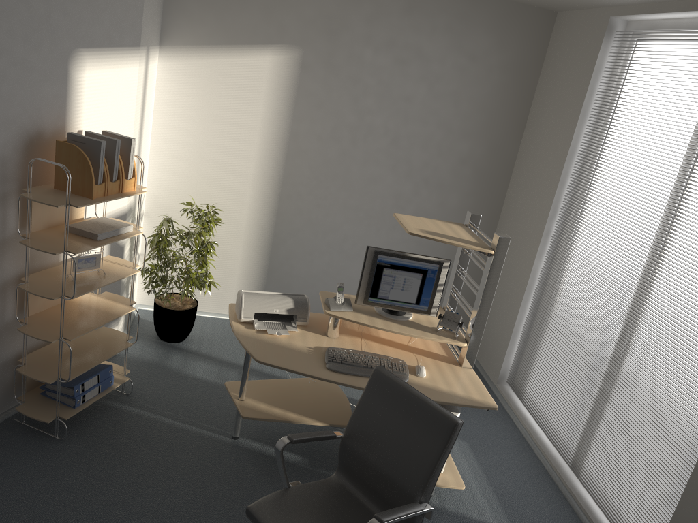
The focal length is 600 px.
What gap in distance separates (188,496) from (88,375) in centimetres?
98

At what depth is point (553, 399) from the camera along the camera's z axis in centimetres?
426

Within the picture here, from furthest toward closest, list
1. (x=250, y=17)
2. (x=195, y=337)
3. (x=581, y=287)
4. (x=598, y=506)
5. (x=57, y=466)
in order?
(x=195, y=337) > (x=250, y=17) > (x=581, y=287) > (x=598, y=506) > (x=57, y=466)

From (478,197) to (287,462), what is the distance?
284 cm

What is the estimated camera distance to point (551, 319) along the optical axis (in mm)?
4438

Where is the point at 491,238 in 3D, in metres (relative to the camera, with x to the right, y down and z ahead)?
(1.28, -0.21, 5.42)

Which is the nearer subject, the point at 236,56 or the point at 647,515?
the point at 647,515

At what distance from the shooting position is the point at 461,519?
11.3 ft

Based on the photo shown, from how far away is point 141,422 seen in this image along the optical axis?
12.1 ft

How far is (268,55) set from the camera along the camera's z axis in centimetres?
462

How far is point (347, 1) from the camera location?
4566 millimetres

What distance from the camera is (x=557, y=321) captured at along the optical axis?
4348 millimetres

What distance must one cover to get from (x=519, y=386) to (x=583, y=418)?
854 mm

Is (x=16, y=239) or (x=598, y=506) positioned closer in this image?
(x=16, y=239)

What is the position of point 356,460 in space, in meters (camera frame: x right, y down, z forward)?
(0.03, 0.88, 2.69)

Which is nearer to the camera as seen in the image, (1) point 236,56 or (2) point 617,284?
(2) point 617,284

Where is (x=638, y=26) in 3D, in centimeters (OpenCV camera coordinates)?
(192, -156, 402)

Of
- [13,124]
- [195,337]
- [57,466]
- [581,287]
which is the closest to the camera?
[13,124]

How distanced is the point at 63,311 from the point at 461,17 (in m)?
3.58

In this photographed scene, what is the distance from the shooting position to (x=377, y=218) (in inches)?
205

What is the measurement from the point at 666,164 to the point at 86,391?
3.61 metres

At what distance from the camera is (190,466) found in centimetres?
342

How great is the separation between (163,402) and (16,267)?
1257mm
